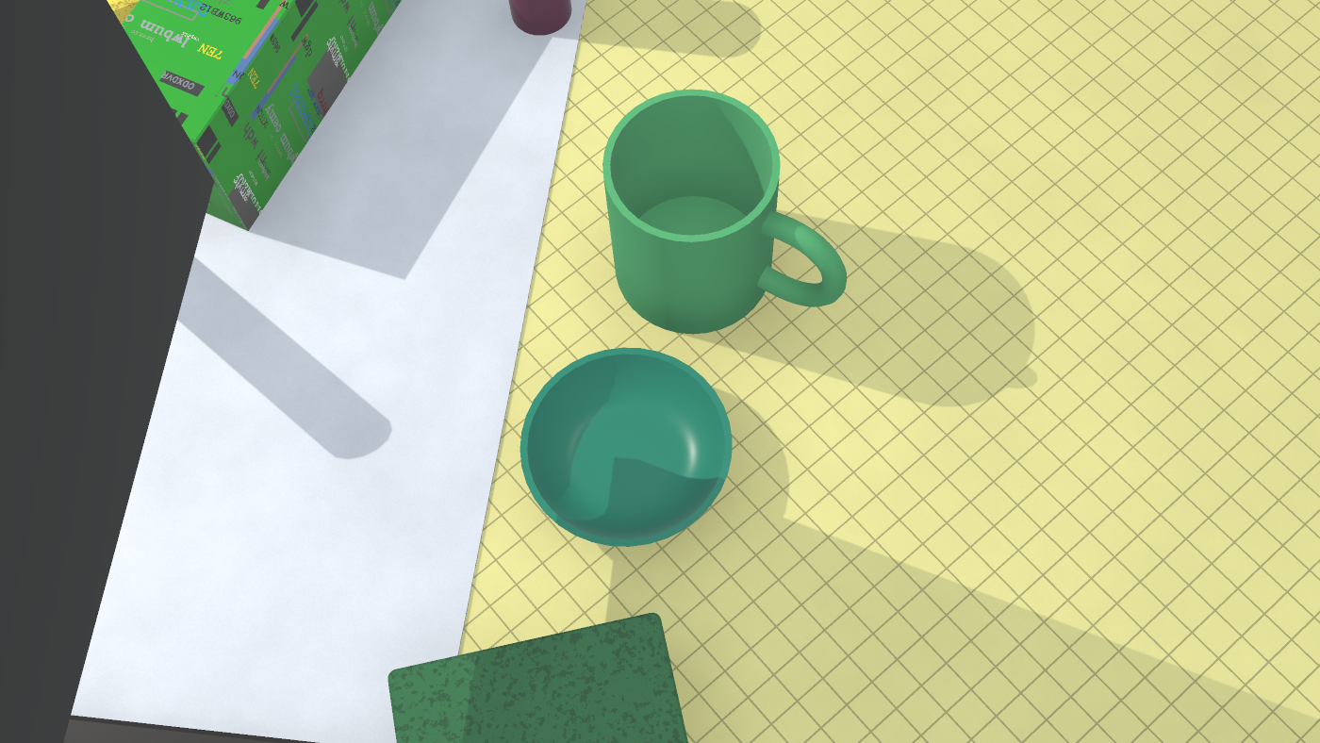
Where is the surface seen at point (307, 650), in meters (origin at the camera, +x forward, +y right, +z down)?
(0.584, -0.141, 0.111)

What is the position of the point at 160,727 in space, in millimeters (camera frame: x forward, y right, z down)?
(565, -193, 138)

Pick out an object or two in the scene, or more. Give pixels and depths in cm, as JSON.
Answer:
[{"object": "mug", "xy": [701, 190], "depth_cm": 65.4}]

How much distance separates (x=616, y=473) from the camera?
60.7 centimetres

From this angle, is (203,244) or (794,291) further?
(203,244)

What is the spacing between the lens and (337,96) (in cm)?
68.8

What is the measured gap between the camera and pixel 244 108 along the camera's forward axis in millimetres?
617

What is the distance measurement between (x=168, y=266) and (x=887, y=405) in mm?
297

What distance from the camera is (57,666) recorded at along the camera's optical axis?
43.3 cm

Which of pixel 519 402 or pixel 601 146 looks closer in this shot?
pixel 519 402

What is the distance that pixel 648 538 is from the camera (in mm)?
579

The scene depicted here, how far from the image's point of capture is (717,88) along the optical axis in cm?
68.7

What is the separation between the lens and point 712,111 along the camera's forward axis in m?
0.595

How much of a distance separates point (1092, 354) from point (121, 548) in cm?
41.6

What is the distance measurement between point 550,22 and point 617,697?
1.072 ft

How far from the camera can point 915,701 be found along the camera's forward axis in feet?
1.870

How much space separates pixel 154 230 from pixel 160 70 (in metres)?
0.163

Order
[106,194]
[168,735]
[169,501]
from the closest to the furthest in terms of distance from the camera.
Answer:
[106,194] < [168,735] < [169,501]
